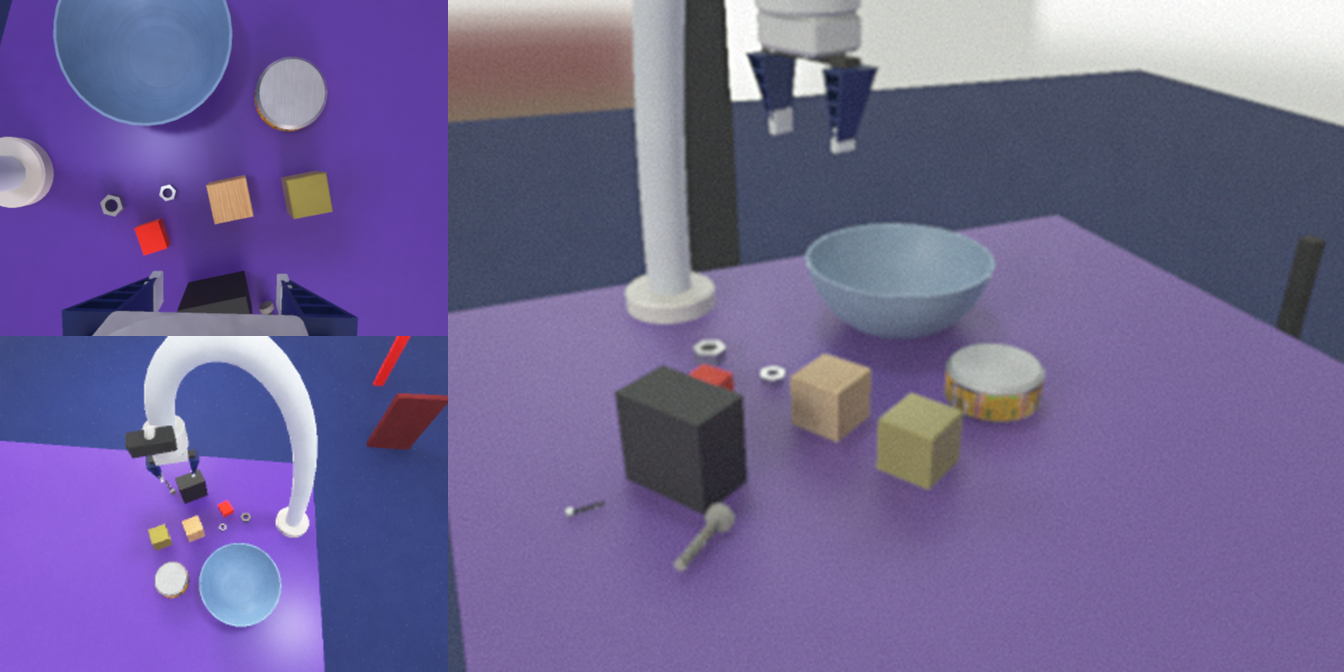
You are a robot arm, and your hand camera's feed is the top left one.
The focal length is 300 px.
What's the z-distance of pixel (185, 297) from the camera?
Answer:
Around 14.0 inches
Given 7 inches, is pixel (198, 181) nearer the camera than that? (Y/N)
Answer:
N
More than 8.3 inches between the camera and the bolt at (266, 308)? (Y/N)
Answer:
Y
Please report the distance between the lens and the nut at (164, 195).
Answer:
Around 15.5 inches
